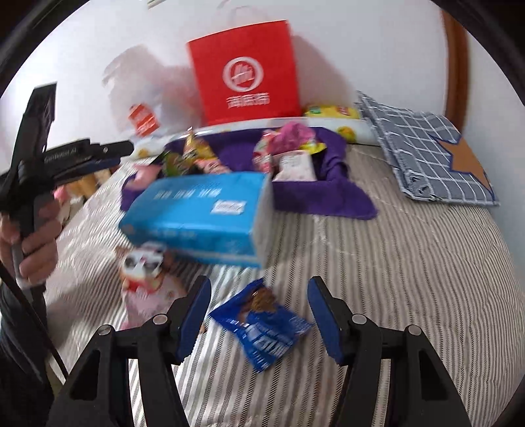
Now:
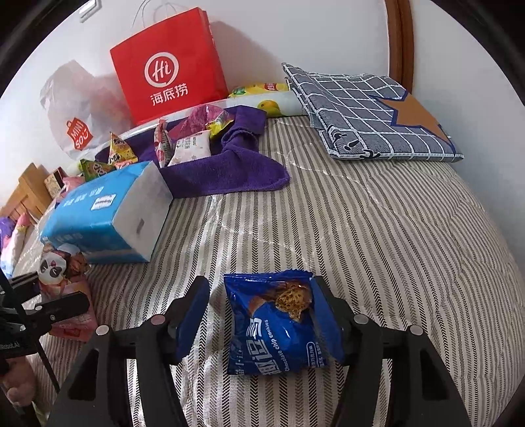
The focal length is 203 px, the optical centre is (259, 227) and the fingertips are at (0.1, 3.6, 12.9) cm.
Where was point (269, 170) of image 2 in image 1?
[363, 202]
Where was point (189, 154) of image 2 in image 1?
[295, 173]
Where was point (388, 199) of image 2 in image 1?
[445, 239]
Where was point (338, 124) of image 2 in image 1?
[413, 167]
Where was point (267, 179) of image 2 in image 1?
[362, 209]
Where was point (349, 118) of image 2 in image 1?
[419, 160]
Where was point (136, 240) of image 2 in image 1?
[259, 248]
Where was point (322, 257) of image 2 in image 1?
[403, 281]
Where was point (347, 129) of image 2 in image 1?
[419, 174]
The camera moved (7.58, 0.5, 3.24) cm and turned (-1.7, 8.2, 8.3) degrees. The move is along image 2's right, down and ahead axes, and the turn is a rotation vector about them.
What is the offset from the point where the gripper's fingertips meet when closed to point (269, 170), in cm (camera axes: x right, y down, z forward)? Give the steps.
In image 1: (363, 202)
Lens distortion: too large to triangulate
Depth ≈ 19.6 cm
Right of the camera ≈ 1.0 cm
Down from the camera ≈ -5.7 cm
Offset = (right, down, depth) - fingertips = (1.0, -5.7, 19.6) - (0.1, 3.6, 12.9) = (0.9, -9.3, 6.7) cm
Between the fingers? no
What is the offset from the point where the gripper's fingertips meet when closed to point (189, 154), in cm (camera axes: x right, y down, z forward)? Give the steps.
In image 1: (295, 173)
Lens distortion: too large to triangulate
Depth ≈ 19.8 cm
Right of the camera ≈ -7.5 cm
Down from the camera ≈ -7.8 cm
Offset = (right, down, depth) - fingertips = (-7.5, -7.8, 19.8) - (0.1, 3.6, 12.9) = (-7.6, -11.4, 6.9) cm
Between the fingers? no
